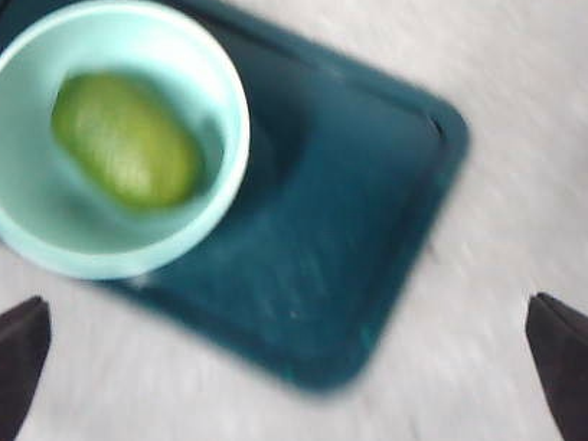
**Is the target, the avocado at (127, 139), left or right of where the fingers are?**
Pretty sure it's left.

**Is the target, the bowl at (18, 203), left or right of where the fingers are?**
Pretty sure it's left.

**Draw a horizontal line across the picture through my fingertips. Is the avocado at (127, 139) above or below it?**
The avocado at (127, 139) appears above the fingertips in the picture.

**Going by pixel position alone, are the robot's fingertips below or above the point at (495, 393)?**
The robot's fingertips appear above the point at (495, 393) in the picture.

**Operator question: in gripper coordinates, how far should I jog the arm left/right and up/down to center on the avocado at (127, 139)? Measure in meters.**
You'd move 0.070 meters left and 0.021 meters down.

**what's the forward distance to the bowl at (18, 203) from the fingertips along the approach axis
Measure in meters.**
Around 0.153 meters forward.

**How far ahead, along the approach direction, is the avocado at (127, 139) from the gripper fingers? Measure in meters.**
Estimated 0.161 meters.

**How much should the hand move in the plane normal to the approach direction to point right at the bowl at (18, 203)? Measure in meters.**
The gripper should go 0.118 meters left and 0.049 meters down.

